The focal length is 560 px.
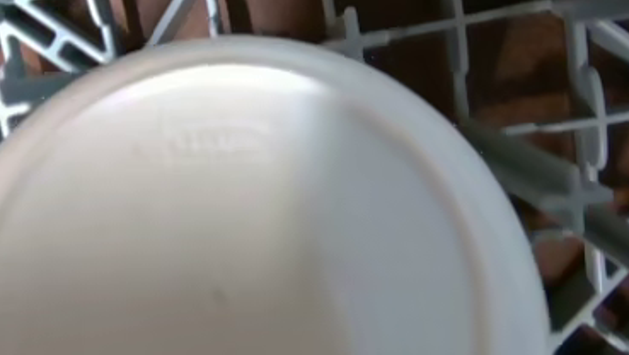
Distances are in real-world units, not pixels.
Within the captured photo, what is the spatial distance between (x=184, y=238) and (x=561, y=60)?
0.164 meters

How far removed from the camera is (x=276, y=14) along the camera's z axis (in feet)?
0.628

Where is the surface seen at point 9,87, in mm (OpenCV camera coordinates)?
(-105, -31, 178)

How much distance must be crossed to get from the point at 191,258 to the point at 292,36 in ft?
0.459

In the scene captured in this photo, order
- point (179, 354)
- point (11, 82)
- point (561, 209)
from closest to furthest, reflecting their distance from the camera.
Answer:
point (179, 354) < point (561, 209) < point (11, 82)

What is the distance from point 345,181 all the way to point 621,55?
0.152m

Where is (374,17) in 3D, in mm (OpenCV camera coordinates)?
(20, -54, 191)

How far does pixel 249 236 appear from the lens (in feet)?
0.223

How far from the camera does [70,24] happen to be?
183mm

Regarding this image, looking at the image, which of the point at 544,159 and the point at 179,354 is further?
the point at 544,159

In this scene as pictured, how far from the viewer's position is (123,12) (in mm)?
188

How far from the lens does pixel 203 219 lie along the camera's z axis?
68 millimetres

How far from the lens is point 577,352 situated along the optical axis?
21.7 centimetres

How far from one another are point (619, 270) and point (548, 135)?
5.1 cm

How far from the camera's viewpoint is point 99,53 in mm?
179

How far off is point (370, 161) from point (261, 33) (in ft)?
0.443

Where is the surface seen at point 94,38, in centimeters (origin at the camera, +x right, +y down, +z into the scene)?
(-7.7, -4.9, 18.5)

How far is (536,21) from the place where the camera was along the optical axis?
0.189 meters

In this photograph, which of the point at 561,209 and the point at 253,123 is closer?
the point at 253,123

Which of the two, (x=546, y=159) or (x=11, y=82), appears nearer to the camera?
(x=546, y=159)

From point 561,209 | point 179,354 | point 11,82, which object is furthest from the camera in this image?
point 11,82

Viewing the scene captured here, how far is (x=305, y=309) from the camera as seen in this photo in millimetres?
66

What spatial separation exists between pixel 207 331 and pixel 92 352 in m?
0.013
